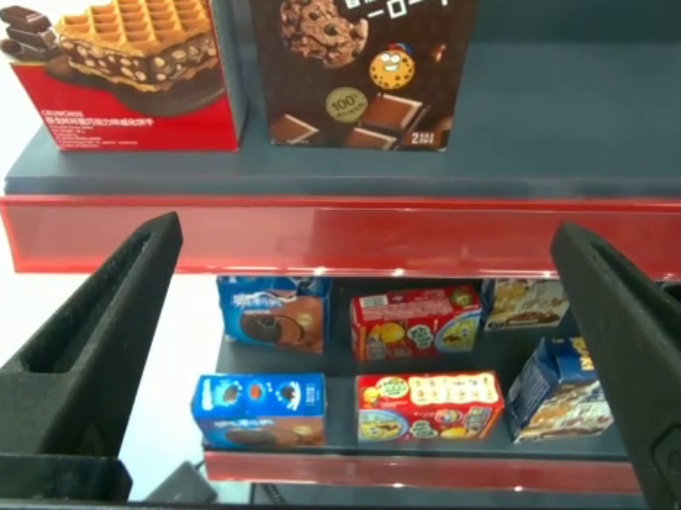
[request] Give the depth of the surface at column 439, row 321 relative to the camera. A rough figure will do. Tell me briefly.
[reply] Estimated at 535 mm.
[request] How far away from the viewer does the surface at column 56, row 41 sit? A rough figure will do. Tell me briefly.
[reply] Around 197 mm.
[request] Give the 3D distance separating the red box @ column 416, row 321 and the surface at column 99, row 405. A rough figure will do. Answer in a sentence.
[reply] That's roughly 469 mm.
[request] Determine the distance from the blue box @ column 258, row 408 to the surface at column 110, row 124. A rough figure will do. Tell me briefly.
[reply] approx 322 mm
